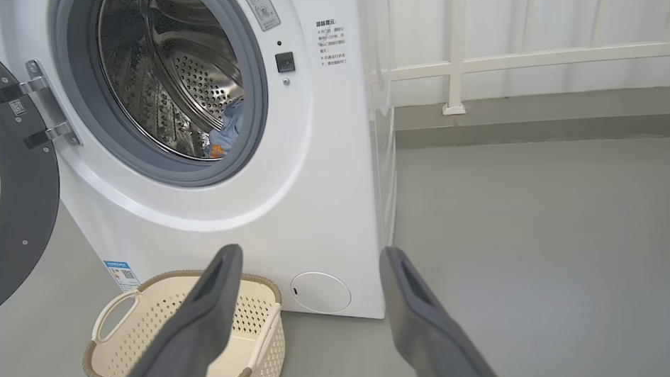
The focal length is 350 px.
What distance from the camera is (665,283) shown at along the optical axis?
0.587 m

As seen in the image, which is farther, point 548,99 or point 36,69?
point 548,99

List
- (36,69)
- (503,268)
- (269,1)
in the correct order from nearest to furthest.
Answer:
1. (269,1)
2. (36,69)
3. (503,268)

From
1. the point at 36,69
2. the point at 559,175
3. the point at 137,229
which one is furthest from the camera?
the point at 559,175

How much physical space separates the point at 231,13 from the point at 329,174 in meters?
0.221

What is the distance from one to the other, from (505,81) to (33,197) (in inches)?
50.26

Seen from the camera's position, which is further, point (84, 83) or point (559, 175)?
point (559, 175)

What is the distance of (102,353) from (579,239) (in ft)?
2.862

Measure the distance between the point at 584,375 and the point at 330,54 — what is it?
0.527 metres

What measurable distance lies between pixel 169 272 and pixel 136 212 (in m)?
0.120

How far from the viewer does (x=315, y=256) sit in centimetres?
53.2

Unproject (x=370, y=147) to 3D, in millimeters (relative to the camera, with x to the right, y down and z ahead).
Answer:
(42, -49, 426)

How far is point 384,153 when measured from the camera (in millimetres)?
564

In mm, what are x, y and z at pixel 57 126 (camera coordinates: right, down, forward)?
(-424, -96, 486)

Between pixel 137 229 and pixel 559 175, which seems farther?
pixel 559 175

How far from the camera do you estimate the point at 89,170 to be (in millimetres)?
542

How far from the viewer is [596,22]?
103.1 cm

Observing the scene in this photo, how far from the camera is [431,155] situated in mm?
1128

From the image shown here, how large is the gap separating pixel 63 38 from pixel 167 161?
0.715 feet

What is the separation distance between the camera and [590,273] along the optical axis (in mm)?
629

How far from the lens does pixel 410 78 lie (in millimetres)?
1092

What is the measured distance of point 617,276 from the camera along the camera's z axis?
0.616 metres

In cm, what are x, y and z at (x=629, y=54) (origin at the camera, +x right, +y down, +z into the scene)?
(84.2, -38.3, 105.1)
